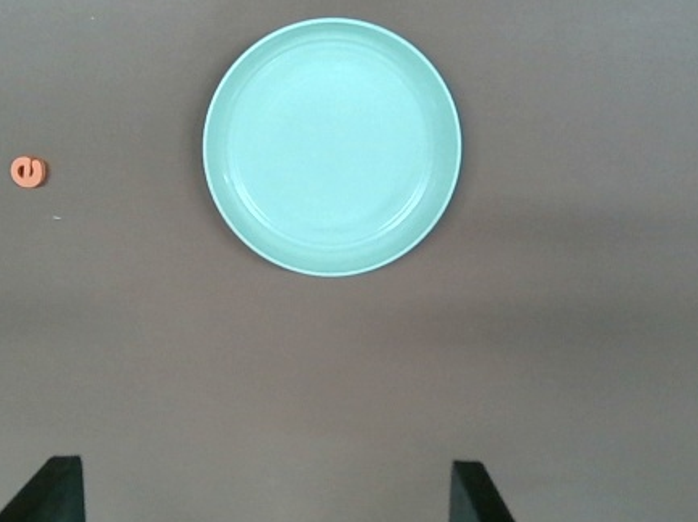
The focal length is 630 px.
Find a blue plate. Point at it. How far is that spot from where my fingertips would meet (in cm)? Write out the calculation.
Where the fingertips would meet: at (272, 474), depth: about 16.4 cm
Blue plate: at (332, 136), depth: about 49.5 cm
Ahead = object depth - fingertip depth = 49.5 - 16.4 = 33.1 cm
Right of the fingertips: about 2.6 cm
Down from the fingertips: about -14.8 cm
Distance = sqrt(ahead^2 + right^2 + down^2) = sqrt(33.1^2 + 2.6^2 + (-14.8)^2) = 36.4 cm
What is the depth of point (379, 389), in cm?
55.8
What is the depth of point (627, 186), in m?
0.507
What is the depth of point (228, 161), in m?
0.493
